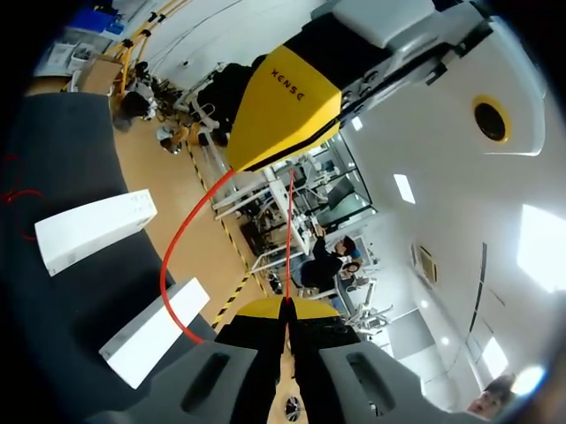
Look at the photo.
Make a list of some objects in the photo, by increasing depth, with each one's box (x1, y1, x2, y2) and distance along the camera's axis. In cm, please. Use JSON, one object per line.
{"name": "white desk", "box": [212, 167, 277, 219], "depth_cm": 176.2}
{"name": "white desk", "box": [249, 179, 317, 273], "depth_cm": 186.6}
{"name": "computer monitor", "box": [327, 177, 355, 210], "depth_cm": 207.1}

